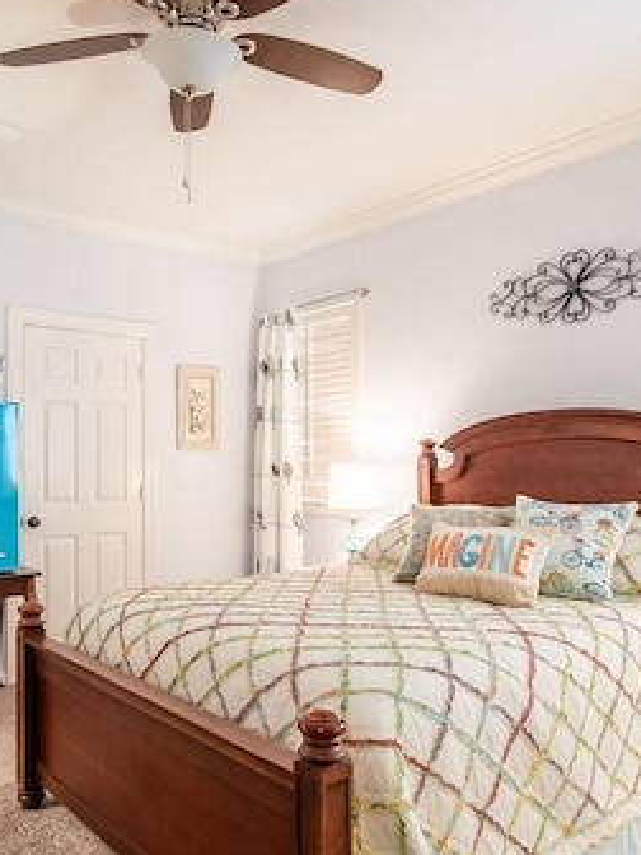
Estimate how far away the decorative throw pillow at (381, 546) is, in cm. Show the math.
Edges: (403, 513), (376, 569)
True size ~ 28.8 cm
Apparent size = sqrt((403 - 376)**2 + (569 - 513)**2) = 62 px
Focal length ~ 760 px
Depth = focal length * true size / apparent size = 760 * 28.8 / 62 = 353.0 cm
